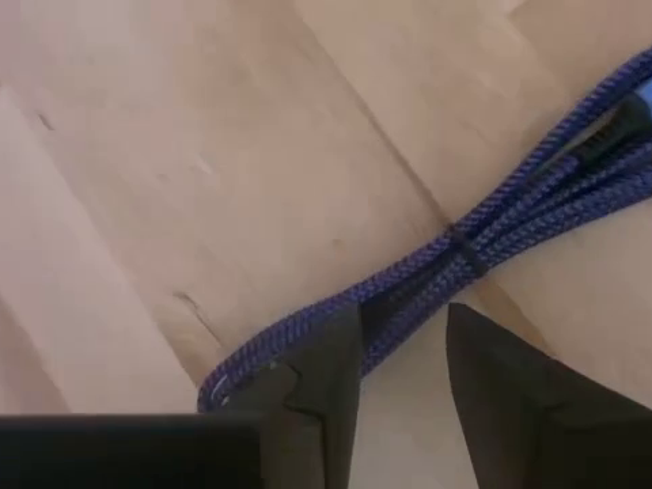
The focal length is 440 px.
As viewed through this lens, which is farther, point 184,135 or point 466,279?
point 184,135

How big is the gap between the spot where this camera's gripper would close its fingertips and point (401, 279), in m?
0.013

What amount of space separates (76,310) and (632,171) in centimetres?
17.0

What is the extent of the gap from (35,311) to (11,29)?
97 mm

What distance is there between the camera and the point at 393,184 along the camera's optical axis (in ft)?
0.418

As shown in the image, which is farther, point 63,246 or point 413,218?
point 63,246

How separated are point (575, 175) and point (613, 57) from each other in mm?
38

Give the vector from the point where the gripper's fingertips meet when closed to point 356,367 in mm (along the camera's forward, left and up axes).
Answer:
(-21, 14, -5)

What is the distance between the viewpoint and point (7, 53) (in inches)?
6.32

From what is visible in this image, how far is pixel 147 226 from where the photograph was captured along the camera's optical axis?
14.7cm

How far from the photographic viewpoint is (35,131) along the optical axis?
157 millimetres

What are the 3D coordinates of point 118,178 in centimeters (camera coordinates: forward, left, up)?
(14.9, 6.7, 2.1)

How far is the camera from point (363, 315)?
0.392ft

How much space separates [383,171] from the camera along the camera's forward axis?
128 millimetres

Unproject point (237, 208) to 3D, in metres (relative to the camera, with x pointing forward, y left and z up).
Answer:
(0.139, 0.027, 0.011)

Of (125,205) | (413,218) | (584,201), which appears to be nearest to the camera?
(584,201)

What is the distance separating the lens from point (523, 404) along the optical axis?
64 mm

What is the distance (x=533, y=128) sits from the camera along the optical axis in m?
0.118

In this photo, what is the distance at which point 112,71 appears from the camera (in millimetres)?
151

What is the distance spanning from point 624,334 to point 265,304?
0.334 ft

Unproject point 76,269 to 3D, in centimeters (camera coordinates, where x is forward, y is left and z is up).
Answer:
(15.2, 8.2, -0.8)

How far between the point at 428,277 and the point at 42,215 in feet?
0.426

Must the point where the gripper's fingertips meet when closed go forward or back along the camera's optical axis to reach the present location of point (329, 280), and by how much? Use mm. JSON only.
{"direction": "forward", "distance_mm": 24}

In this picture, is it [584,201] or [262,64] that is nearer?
[584,201]

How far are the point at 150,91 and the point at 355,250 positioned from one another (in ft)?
0.277

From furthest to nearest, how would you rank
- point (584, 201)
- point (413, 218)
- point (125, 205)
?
point (125, 205) → point (413, 218) → point (584, 201)

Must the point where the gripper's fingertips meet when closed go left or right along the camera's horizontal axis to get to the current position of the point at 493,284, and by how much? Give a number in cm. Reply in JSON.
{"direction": "right", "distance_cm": 2.7}
